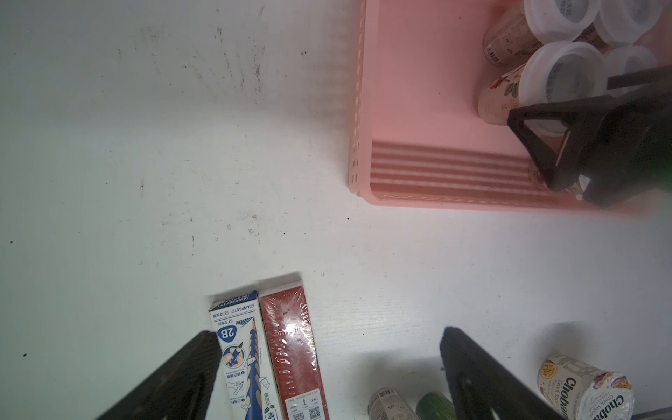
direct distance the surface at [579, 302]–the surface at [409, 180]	0.327 m
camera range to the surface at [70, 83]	0.214 m
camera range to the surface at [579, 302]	0.349 m
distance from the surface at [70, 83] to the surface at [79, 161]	0.066 m
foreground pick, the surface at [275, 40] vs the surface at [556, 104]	the surface at [556, 104]
